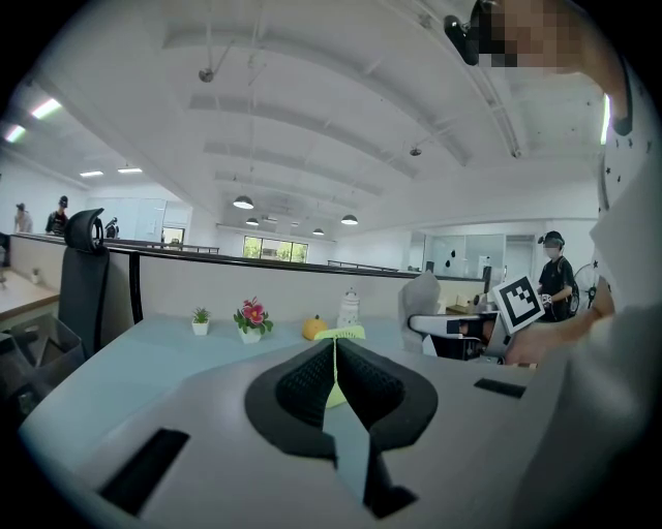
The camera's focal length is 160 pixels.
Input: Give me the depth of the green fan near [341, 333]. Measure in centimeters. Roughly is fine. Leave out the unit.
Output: 32
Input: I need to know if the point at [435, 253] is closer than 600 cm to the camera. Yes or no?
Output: Yes.
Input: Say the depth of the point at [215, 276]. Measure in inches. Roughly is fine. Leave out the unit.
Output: 21
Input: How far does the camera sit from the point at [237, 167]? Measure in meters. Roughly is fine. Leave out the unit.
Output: 3.52
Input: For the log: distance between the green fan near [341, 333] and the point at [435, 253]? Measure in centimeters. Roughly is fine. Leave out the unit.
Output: 566
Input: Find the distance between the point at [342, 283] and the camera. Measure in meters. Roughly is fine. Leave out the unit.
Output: 0.77
